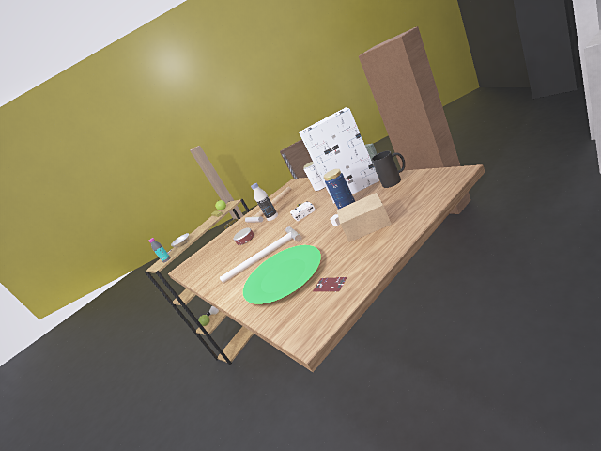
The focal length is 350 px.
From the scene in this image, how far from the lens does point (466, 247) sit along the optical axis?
2158 millimetres

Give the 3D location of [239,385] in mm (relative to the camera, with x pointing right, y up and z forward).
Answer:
(-357, -945, 2059)

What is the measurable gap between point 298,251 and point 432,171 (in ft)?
1.78

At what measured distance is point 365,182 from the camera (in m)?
1.35

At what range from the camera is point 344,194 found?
1.24 metres

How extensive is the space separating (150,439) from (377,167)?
200.7 centimetres

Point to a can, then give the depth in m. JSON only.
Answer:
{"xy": [314, 177], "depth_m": 1.545}

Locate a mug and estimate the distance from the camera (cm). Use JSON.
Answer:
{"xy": [388, 168], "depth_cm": 123.0}

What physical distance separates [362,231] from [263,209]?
59.5 centimetres

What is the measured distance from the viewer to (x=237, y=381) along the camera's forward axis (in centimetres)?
210.4

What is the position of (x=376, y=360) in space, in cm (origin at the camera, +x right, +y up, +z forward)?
(38.2, -68.0, 176.2)

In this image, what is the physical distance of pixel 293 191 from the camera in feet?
5.73

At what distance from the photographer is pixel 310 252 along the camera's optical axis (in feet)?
3.62

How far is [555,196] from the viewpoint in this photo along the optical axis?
217.1 cm

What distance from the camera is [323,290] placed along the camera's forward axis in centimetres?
91.8

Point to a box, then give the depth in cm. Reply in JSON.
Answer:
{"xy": [340, 150], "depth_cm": 129.5}

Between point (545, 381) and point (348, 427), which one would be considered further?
point (348, 427)

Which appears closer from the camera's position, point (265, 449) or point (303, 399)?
point (265, 449)

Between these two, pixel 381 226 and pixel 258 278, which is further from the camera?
pixel 258 278

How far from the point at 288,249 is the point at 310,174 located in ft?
1.57
